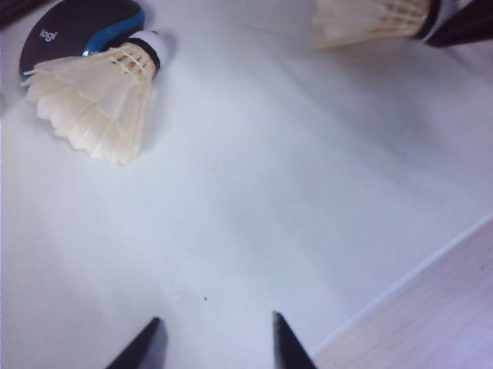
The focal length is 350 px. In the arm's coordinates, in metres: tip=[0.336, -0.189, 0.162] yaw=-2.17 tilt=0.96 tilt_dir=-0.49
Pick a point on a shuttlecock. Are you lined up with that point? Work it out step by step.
Shuttlecock: pixel (93, 95)
Going straight down, the gripper lands at: (258, 339)
Error right in the image ~ -0.079 m
Error up in the image ~ 0.110 m
Image right, in the arm's axes = (cos(yaw), sin(yaw)) = (cos(-2.17), sin(-2.17)) = (-0.564, -0.826)
Image up, in the arm's axes = (-sin(yaw), cos(yaw)) = (0.826, -0.564)
Move = error right * image right + error up * image up = -0.079 * (-0.564, -0.826) + 0.110 * (0.826, -0.564) = (0.135, 0.003) m
Target = tip + move = (0.336, -0.189) + (0.135, 0.003) = (0.471, -0.186) m
Length of the move = sqrt(0.135**2 + 0.003**2) = 0.135 m
Lined up (within 0.02 m)? 0.135 >= 0.02, so no
